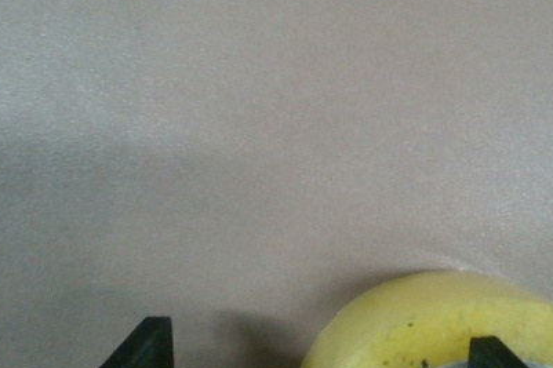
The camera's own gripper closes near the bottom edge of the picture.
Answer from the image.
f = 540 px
sensor-to-tape at (465,317) distance: 13.3 cm
the tape at (465,317) alignment move from the tool axis: 3.7 cm to the right, 2.3 cm up
